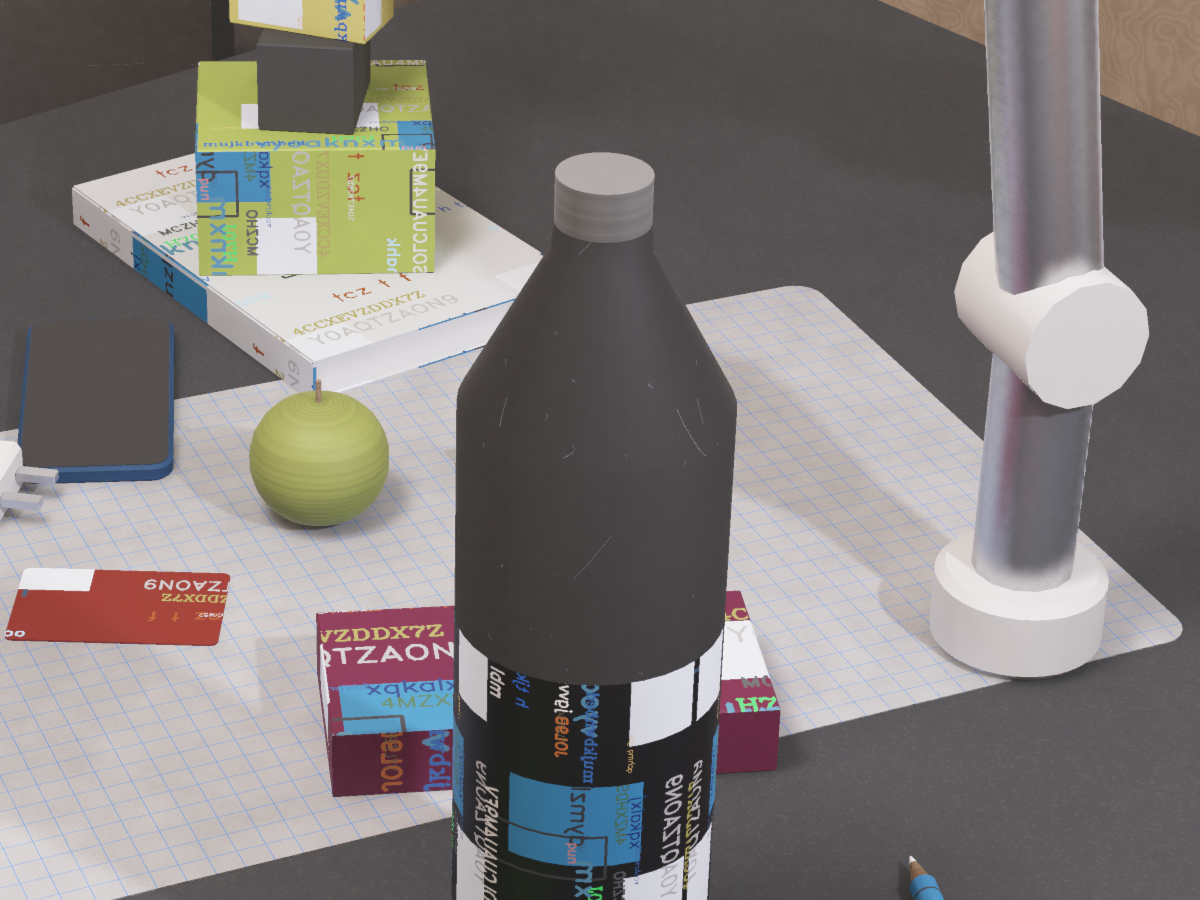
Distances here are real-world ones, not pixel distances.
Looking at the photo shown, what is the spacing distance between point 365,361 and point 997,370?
35.2 cm

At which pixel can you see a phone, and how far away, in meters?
[99, 399], 1.465 meters

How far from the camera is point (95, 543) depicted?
137.5 cm

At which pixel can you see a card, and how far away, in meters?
(119,607), 1.331 meters

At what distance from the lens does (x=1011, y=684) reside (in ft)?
4.279

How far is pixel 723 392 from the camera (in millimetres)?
1009

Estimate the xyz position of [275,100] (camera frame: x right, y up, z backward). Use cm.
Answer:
(-15.2, 16.4, -152.4)

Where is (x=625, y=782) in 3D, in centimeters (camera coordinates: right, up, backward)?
(0.8, -10.6, -104.0)

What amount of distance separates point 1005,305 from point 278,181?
423 mm

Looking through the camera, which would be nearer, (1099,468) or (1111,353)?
(1111,353)

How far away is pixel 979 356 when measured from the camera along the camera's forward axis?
154.5 centimetres

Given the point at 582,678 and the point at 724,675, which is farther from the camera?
the point at 724,675

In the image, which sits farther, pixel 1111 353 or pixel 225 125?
pixel 225 125

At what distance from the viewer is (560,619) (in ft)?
3.306

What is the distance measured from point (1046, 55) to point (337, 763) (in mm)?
369

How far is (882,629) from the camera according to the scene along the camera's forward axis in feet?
4.381

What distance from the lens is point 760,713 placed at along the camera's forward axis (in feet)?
4.041

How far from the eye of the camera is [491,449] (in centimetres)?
99.2
